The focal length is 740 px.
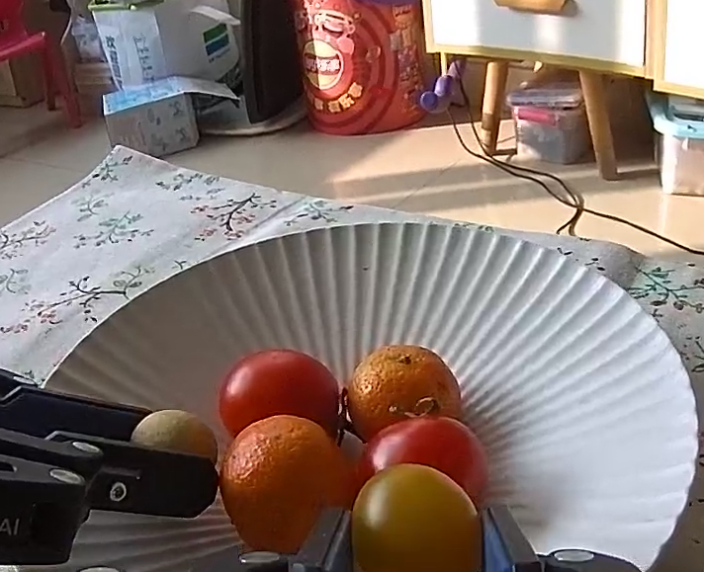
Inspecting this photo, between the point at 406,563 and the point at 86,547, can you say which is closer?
the point at 406,563

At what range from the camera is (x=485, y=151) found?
1256 mm

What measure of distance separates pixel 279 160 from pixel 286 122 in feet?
0.53

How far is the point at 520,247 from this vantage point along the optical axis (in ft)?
0.89

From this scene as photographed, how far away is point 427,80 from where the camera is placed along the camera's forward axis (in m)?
1.39

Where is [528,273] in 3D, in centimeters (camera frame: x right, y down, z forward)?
(6.4, -0.5, 26.4)

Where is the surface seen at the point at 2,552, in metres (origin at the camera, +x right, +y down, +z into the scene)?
(-0.065, 0.047, 0.118)

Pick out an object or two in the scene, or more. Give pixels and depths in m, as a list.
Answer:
- yellow-brown tomato [418,533]: 0.130 m
- white ribbed plate [579,356]: 0.232 m

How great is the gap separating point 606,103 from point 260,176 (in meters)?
0.60

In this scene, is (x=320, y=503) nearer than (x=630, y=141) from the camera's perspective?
Yes

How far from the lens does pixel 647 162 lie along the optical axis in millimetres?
1153

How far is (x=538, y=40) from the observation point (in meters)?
1.06

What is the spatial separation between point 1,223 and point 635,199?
115.8 centimetres

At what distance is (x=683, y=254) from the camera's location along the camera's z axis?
36.67 inches

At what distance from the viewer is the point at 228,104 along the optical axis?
1.49 metres

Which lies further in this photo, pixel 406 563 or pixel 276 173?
pixel 276 173

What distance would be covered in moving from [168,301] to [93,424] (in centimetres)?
8.2

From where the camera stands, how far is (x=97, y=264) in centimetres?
39.4
